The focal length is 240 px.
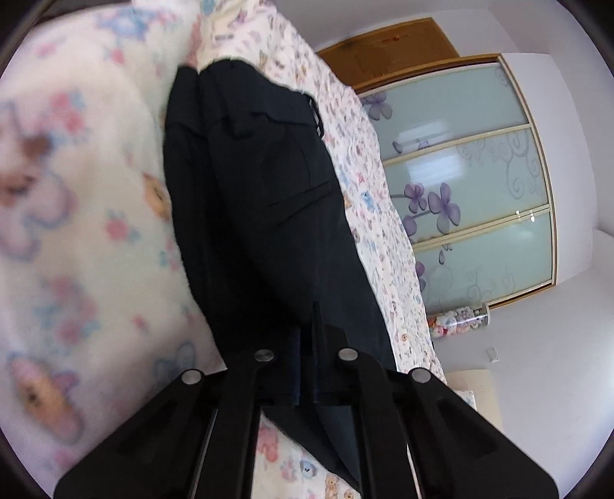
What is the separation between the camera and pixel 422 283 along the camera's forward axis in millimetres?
2225

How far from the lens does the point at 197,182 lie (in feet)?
0.340

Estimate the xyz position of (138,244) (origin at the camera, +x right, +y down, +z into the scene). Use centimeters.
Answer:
(-5.8, -0.2, 6.7)

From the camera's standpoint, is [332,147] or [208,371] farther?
[332,147]

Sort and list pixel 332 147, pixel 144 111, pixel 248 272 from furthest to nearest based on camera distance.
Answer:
pixel 332 147
pixel 248 272
pixel 144 111

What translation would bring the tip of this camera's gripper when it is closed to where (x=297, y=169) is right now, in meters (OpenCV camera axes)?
(-0.007, -0.095, 0.037)

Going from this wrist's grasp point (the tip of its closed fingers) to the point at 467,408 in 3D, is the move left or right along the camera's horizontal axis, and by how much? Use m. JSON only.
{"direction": "right", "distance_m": 0.048}

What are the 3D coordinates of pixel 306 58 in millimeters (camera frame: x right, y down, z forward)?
(0, -395, 363)

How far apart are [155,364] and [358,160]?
0.674 metres

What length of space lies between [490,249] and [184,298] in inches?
101.61

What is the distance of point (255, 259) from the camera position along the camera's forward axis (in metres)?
0.117

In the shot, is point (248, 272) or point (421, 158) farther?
point (421, 158)

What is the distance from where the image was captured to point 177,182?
3.82 inches

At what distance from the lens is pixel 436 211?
1973mm

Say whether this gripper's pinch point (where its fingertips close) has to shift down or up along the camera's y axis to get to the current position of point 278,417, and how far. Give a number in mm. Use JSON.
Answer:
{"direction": "down", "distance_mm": 66}

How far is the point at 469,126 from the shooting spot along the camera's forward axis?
1590mm

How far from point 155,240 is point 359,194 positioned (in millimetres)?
484

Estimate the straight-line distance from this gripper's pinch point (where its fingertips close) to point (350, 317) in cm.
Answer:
10.8

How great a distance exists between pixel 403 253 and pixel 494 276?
1669 millimetres

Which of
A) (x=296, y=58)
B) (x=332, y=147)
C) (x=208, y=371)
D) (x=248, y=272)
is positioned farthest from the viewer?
(x=332, y=147)

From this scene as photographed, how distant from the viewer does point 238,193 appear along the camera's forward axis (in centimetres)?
11.2

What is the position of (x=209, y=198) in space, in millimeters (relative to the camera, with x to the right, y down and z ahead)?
(-48, -26, 107)

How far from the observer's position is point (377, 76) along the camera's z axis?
5.751 feet

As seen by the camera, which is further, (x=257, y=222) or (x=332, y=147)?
(x=332, y=147)

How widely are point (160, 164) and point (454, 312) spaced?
251.4 cm

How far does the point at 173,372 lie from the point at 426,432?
88 mm

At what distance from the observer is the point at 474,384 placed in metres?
1.203
